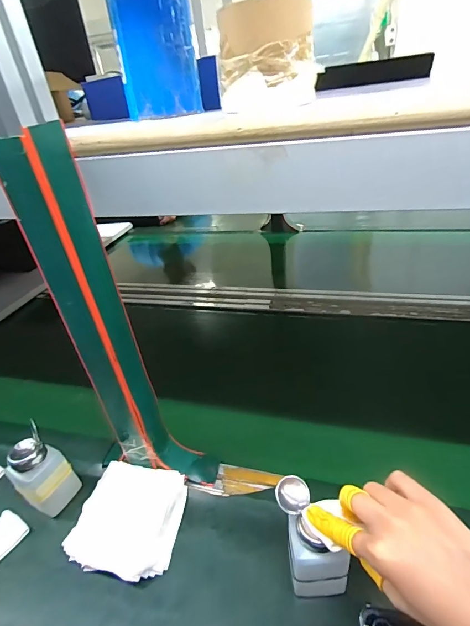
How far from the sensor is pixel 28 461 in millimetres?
416

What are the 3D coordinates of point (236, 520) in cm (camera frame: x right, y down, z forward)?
(0.1, 25.1, 42.1)

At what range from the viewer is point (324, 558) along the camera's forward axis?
12.43 inches

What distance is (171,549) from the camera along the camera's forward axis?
39.8 centimetres

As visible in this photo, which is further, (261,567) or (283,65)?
(261,567)

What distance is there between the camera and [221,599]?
0.358 metres

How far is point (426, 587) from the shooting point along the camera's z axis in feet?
0.728

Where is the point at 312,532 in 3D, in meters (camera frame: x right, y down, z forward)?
(0.069, 0.197, 0.313)

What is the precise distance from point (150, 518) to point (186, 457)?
91 millimetres

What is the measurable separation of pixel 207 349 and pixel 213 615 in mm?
495

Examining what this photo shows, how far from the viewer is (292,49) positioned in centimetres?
30.2

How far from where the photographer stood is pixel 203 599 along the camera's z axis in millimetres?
359

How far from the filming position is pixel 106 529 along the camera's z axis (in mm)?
405

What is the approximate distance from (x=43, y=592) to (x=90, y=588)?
54 millimetres

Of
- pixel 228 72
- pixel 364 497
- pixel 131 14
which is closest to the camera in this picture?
pixel 364 497

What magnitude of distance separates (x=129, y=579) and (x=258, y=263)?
1.096m

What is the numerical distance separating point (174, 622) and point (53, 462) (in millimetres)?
225

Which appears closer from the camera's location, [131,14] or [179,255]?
[131,14]

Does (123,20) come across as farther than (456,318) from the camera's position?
No

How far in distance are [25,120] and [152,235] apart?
1.257 metres

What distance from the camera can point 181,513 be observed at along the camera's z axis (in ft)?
1.408

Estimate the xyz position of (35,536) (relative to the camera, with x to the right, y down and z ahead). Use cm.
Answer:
(-24.5, 27.5, 42.6)

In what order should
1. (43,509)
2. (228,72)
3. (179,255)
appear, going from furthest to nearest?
(179,255), (43,509), (228,72)
